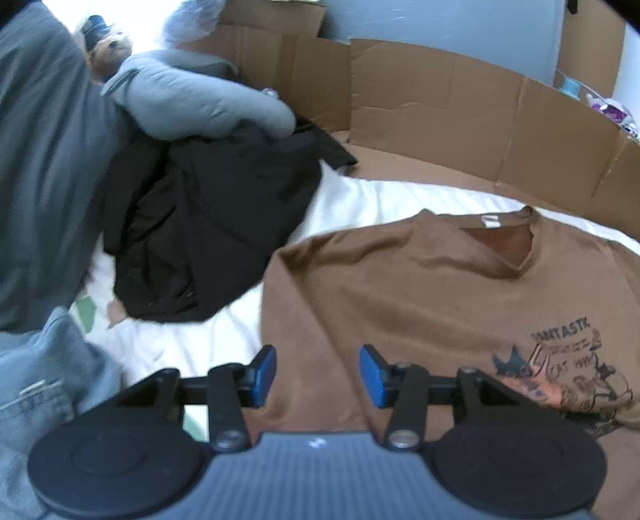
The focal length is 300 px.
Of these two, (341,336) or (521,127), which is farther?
(521,127)

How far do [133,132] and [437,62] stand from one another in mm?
469

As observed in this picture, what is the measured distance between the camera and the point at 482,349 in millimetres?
257

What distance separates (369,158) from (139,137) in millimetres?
388

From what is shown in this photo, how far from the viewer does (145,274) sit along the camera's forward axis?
0.965 ft

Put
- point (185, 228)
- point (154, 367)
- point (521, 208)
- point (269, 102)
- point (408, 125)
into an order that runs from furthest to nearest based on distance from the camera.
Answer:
point (408, 125) > point (521, 208) > point (269, 102) > point (185, 228) > point (154, 367)

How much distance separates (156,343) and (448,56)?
1.852 ft

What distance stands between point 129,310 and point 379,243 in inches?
11.64

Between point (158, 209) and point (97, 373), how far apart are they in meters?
0.190

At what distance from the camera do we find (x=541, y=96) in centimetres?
31.7

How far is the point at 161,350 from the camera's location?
0.827 ft

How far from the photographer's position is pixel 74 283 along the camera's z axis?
0.284 m

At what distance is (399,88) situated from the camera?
42.1cm

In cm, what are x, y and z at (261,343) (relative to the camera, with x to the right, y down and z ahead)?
(-5.2, 5.8, 25.2)

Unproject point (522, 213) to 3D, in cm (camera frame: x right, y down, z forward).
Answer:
(30.5, -9.7, 36.8)

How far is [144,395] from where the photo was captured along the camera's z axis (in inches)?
2.94

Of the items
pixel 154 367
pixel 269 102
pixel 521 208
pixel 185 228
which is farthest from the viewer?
pixel 521 208

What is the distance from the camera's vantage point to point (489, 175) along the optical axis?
0.474 meters

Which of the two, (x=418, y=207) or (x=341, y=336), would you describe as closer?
(x=341, y=336)

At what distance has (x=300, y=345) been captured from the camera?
0.245 metres

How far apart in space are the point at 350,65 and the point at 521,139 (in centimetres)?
32.7

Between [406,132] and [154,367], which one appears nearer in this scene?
[154,367]

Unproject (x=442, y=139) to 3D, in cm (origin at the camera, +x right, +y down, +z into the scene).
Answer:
(21.9, -24.9, 46.4)
